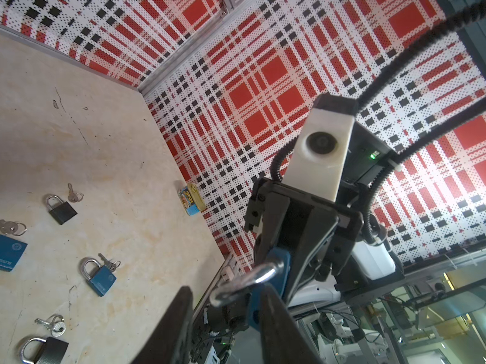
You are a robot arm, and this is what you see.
Before grasping the blue padlock near (102, 279), does the gripper need to go left? yes
Along the direction of approach, how far does the key near (9, 226) lie ahead of the tips in cm? 18.0 centimetres
how far till the fingertips are even with the blue padlock near (102, 279)
(Unit: cm) 19.1 centimetres
